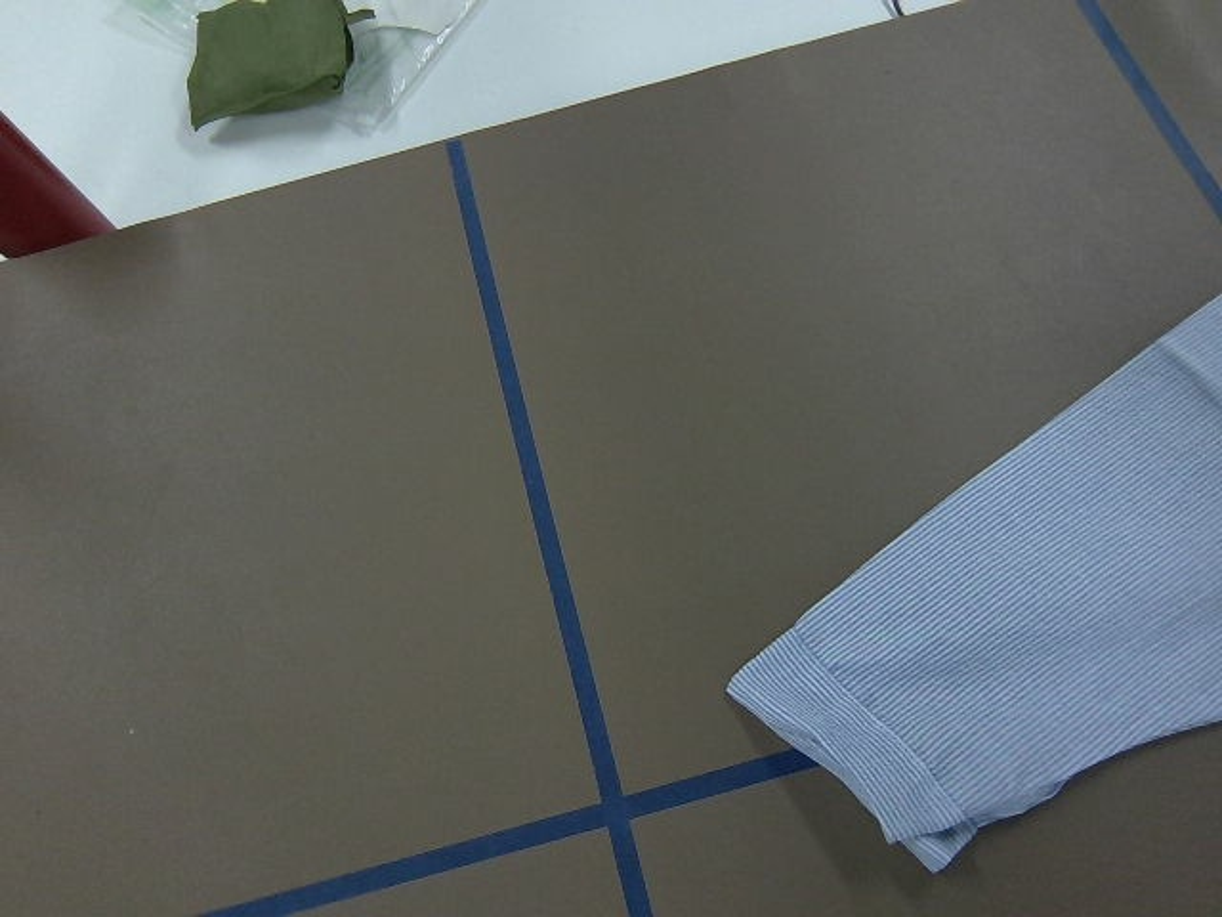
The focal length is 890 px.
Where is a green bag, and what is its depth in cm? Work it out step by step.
Location: (270, 56)
Endpoints: (192, 70), (350, 36)
Apparent size = √((350 - 192)² + (70 - 36)²) = 162 px
True size ≈ 12.5 cm
Distance = focal length × true size / apparent size = 890 × 12.5 / 162 = 68.7 cm
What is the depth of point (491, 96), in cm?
68.8
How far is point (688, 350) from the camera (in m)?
0.480
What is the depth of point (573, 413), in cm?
47.2
